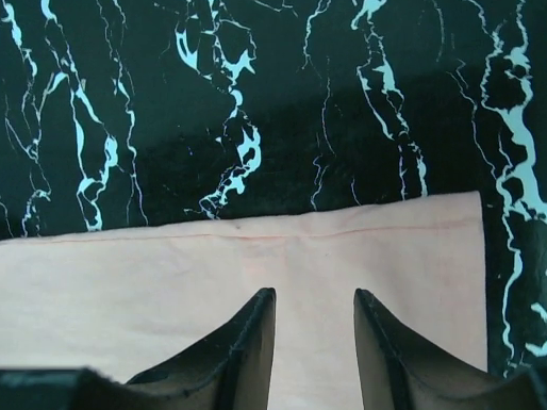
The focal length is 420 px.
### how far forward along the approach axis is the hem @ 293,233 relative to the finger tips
Approximately 3.5 inches.

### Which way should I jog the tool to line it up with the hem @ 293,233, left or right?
Pretty sure it's left.

